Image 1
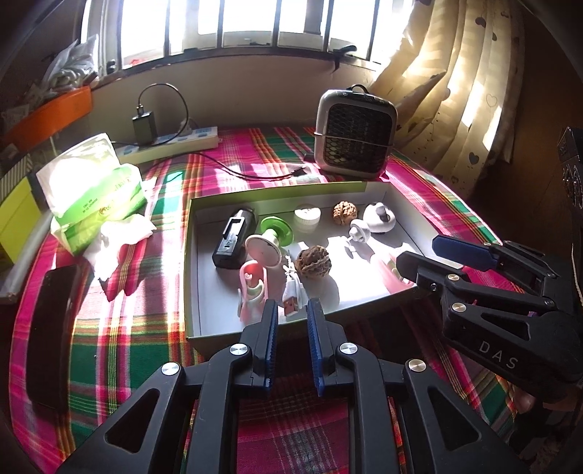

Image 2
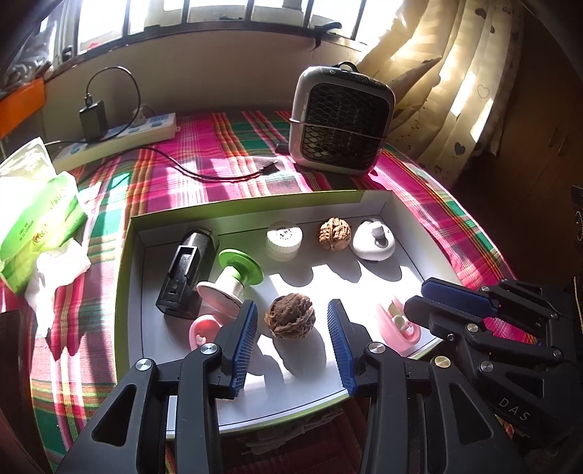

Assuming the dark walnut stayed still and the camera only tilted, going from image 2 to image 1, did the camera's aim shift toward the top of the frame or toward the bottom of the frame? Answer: toward the bottom of the frame
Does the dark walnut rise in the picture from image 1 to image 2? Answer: no
